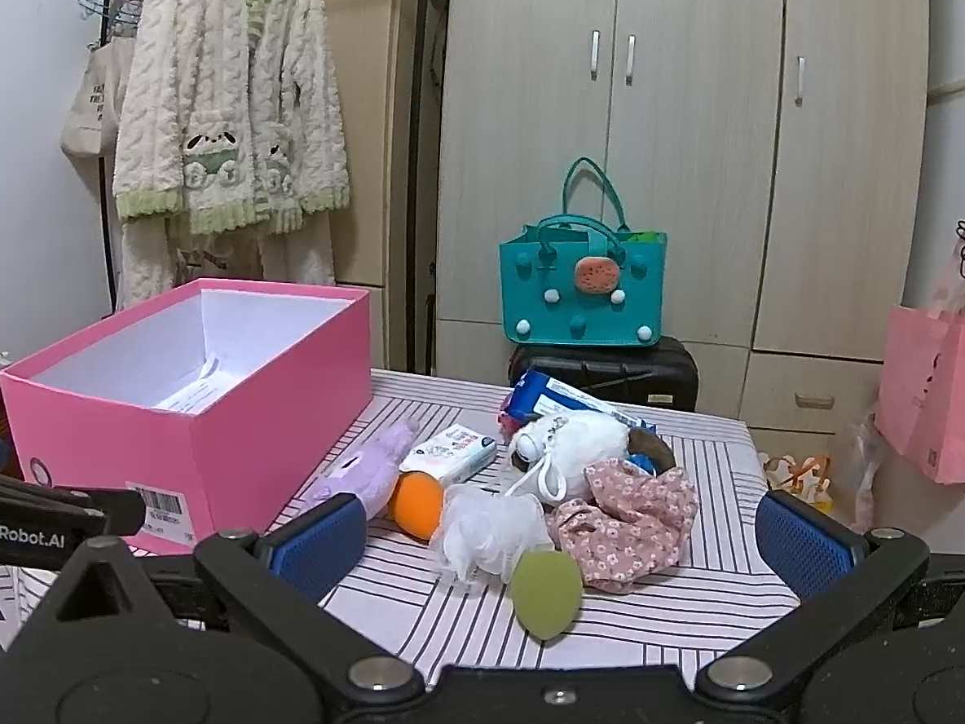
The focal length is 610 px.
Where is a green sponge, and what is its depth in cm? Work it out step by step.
Position in the image: (545, 585)
Edge pixels: (509, 583), (580, 606)
Apparent span = √((580 - 509)² + (606 - 583)²) = 75 px
True span ≈ 4.0 cm
Depth = focal length × true span / apparent span = 610 × 4.0 / 75 = 32.5 cm
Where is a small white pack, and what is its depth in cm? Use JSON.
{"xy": [454, 453], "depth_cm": 45.8}
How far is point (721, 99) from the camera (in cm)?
112.5
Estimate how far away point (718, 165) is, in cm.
117.1
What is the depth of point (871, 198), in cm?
114.9
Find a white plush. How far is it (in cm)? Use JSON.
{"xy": [576, 445], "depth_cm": 41.3}
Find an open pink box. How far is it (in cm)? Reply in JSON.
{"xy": [242, 441], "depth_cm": 33.4}
